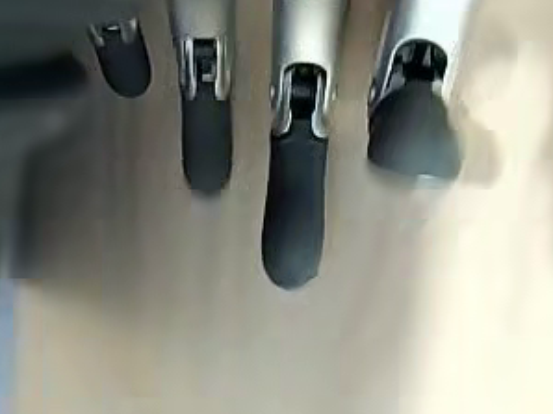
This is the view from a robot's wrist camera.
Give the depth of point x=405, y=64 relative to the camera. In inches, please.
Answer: 4.7 in.
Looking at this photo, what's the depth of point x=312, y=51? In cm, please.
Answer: It's roughly 12.7 cm from the lens.
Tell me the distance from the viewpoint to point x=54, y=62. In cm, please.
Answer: 6.1 cm from the camera.
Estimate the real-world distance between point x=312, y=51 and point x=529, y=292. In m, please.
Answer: It comes to 0.068 m.
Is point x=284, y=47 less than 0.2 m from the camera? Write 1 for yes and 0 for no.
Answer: 1
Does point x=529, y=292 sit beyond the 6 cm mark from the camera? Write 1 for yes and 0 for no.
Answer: 1
